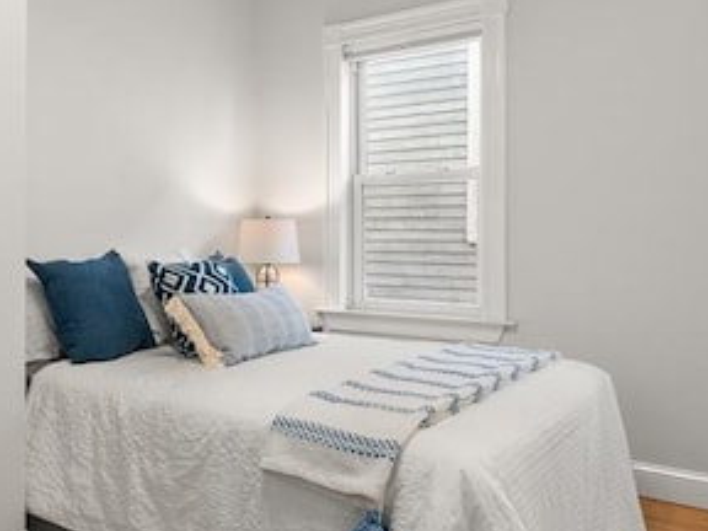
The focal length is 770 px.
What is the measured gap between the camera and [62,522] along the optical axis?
2.39 meters

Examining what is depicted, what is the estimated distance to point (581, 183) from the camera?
3565 millimetres

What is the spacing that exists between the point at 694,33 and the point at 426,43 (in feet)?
3.82

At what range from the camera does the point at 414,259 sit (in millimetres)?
4055

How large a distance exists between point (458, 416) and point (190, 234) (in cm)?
219

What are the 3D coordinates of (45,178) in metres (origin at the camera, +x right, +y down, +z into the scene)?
(-1.31, -0.37, 3.07)

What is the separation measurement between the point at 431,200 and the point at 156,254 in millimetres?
1415

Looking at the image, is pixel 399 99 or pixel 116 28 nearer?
pixel 116 28

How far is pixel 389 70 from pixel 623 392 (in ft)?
6.31

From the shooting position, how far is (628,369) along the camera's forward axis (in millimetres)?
3487

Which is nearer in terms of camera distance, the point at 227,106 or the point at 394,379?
the point at 394,379

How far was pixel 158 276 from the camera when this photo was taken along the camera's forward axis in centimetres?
288

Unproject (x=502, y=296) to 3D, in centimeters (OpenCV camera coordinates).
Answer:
(66, 14, 374)

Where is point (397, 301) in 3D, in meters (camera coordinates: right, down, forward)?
(0.20, 0.18, 4.11)

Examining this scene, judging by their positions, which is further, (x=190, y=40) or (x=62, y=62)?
(x=190, y=40)

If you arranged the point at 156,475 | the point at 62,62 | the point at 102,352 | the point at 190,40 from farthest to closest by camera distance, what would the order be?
the point at 190,40 → the point at 62,62 → the point at 102,352 → the point at 156,475

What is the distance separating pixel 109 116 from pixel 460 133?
1.72 m

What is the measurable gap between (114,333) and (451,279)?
184cm

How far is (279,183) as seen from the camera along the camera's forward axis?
4346 mm

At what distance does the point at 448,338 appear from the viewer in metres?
3.87

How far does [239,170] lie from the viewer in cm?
429

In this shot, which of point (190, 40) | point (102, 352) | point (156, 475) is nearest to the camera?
point (156, 475)

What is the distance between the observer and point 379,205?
13.6 feet
